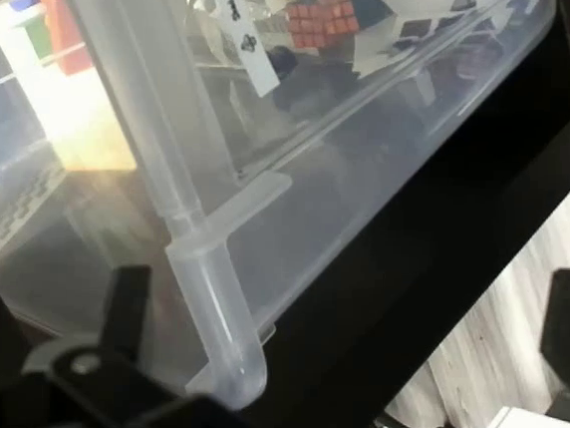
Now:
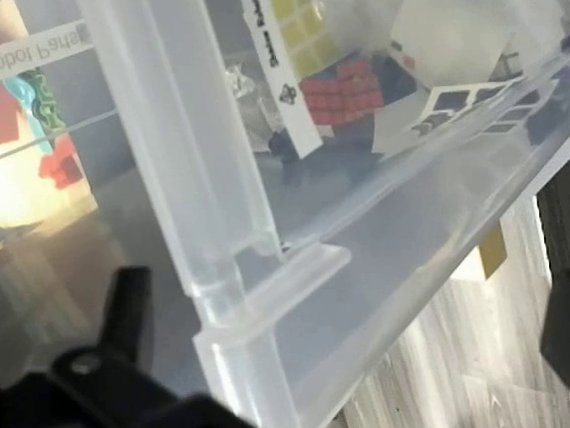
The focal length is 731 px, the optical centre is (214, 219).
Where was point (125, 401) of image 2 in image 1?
on the gripper
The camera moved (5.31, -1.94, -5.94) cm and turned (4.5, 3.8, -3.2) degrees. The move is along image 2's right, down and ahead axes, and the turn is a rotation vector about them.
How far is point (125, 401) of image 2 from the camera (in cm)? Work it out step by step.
Match in image 1: it moves with the camera, so can't triangulate
Depth: about 10.5 cm
